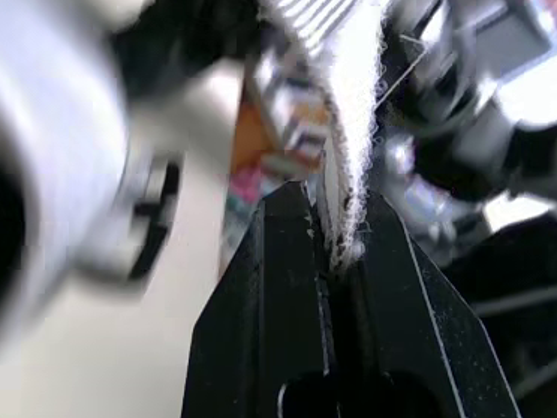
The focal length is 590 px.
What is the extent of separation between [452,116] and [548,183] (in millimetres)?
81

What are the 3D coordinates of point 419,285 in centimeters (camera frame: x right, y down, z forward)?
(1.6, 0.8, 6.7)

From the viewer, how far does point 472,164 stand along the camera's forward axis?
38.5cm

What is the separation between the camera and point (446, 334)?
0.064m

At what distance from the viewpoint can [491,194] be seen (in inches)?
15.80

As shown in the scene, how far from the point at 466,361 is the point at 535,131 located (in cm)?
35.9

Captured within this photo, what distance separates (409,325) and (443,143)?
1.074 feet

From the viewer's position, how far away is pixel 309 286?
6.6cm

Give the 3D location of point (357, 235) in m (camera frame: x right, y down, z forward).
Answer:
(0.009, 0.003, 0.072)

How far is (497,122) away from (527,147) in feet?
0.088

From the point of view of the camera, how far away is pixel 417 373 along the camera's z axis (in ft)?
0.197

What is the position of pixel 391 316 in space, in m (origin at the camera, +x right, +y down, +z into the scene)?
(0.012, 0.011, 0.064)

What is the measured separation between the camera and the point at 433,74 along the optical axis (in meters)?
0.318

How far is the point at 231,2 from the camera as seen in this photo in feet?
0.702

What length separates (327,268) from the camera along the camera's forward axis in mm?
72

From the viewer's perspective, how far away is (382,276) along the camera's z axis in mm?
68

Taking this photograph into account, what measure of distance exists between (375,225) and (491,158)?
33.9 cm
